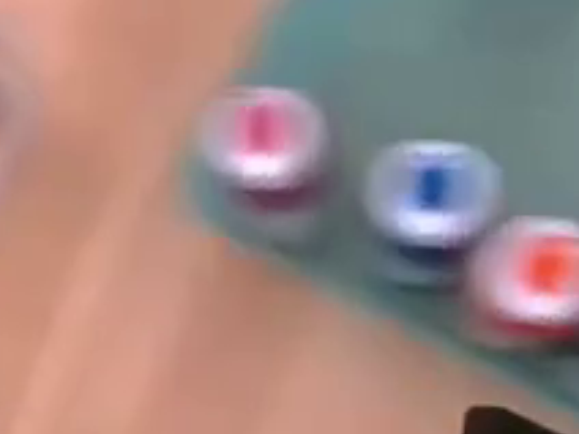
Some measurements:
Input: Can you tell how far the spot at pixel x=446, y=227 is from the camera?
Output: 244mm
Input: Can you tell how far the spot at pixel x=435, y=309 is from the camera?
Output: 338mm
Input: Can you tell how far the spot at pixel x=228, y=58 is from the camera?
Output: 367mm
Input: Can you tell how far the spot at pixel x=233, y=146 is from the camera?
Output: 255mm
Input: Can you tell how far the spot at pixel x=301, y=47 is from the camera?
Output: 365mm
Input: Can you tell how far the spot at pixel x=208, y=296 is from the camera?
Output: 347mm
